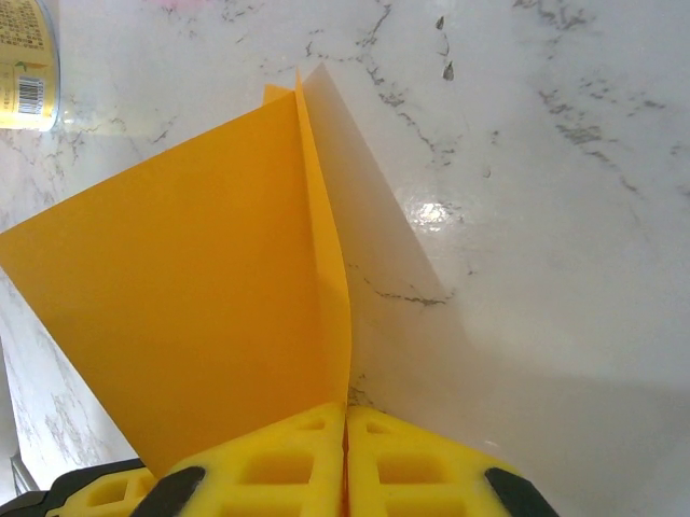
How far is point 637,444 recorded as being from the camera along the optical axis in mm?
74

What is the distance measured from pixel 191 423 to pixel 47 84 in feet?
0.738

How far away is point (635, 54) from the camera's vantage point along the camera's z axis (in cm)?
6.6

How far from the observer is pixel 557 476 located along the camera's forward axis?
3.31 inches

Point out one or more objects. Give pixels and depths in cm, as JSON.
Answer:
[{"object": "paper", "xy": [205, 323], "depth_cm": 10.8}]

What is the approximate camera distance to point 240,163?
0.110 metres

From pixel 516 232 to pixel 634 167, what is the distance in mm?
22

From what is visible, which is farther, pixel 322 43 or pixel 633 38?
pixel 322 43

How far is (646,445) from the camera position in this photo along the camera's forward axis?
0.073 meters

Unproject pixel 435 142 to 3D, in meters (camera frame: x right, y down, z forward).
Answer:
(0.019, -0.026, 0.091)

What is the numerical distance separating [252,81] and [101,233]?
64mm

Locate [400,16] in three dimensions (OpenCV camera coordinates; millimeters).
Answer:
(12, -54, 92)

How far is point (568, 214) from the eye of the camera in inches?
2.98

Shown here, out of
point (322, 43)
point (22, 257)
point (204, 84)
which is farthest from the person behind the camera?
point (204, 84)

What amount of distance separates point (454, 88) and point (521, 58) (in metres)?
0.014

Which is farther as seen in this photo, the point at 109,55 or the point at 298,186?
the point at 109,55

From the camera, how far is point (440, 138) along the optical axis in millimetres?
90

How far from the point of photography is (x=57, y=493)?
0.424ft
